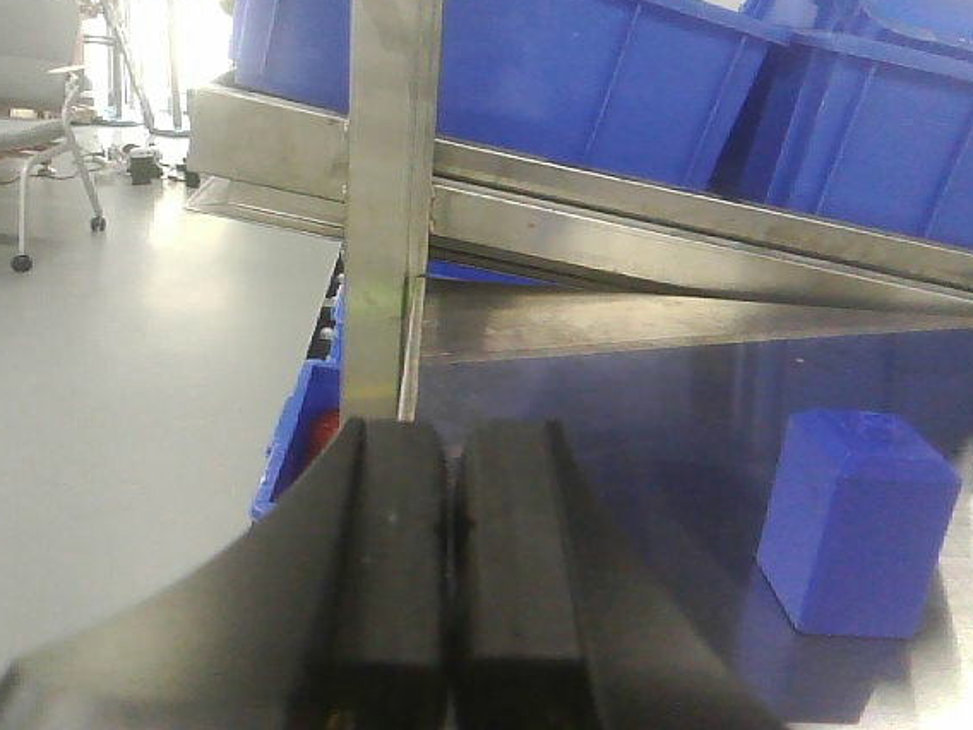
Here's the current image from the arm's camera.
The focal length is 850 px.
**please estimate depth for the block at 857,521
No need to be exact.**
Approximately 12 in.

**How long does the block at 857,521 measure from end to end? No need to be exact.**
Estimated 3 in.

